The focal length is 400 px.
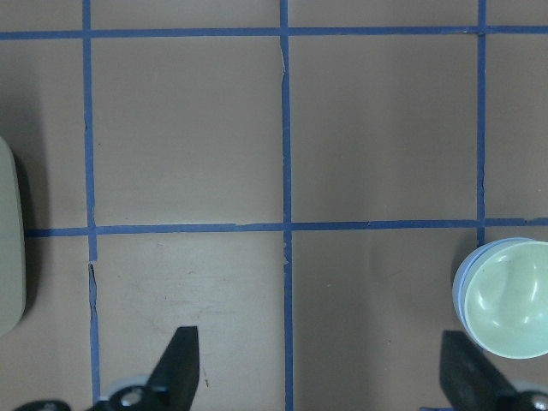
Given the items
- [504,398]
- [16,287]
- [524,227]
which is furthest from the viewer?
[524,227]

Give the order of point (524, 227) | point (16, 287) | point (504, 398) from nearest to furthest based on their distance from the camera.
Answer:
point (504, 398), point (16, 287), point (524, 227)

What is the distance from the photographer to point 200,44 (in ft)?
1.595

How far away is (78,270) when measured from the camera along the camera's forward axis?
495mm

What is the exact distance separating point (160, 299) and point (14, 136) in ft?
0.887

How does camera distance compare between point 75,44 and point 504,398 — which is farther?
point 75,44

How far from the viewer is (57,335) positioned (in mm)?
498

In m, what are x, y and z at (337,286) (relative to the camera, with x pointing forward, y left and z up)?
(0.498, -0.077, -0.099)

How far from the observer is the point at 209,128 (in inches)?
19.29

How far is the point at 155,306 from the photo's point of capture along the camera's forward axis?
0.497 m

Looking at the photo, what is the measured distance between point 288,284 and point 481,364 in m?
0.383

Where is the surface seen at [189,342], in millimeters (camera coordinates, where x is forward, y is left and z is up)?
(135, 29, -46)

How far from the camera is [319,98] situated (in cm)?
48.9

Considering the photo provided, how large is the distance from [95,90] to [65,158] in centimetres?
9.2

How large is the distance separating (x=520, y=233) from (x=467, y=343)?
0.441 metres

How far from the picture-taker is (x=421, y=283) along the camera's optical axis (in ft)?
1.637

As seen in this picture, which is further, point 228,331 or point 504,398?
point 228,331

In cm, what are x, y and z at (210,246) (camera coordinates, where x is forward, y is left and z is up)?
(49.5, 8.2, -4.8)

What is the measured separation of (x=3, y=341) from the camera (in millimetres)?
498

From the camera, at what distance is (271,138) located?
0.491m

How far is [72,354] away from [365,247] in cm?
39.3

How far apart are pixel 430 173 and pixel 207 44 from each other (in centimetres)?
31.8
